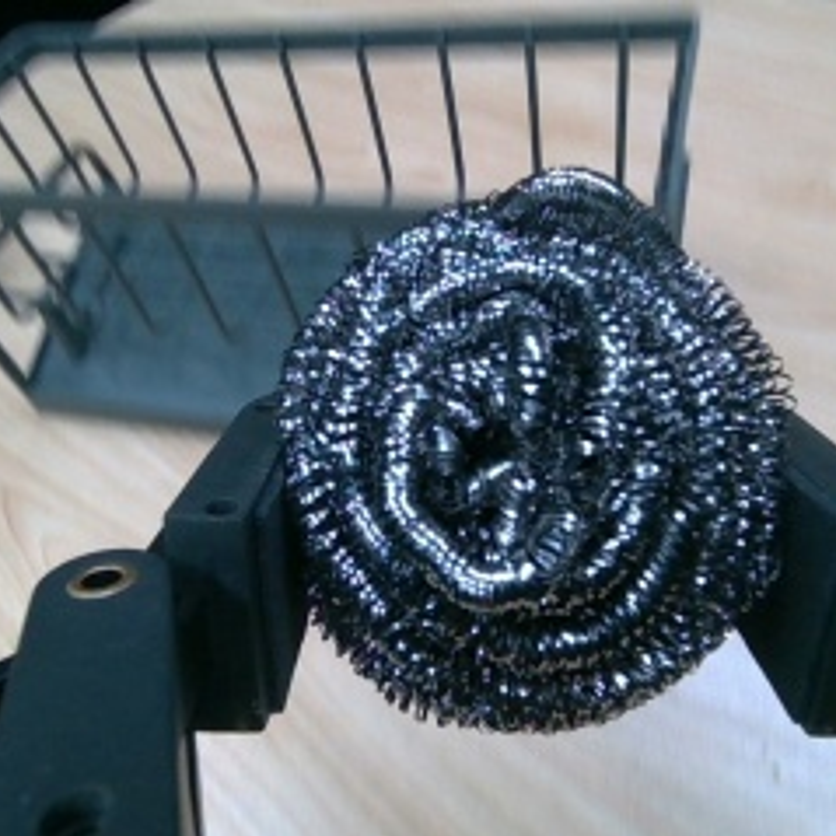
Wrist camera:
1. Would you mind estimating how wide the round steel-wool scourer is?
About 5.6 cm
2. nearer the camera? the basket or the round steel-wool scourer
The round steel-wool scourer
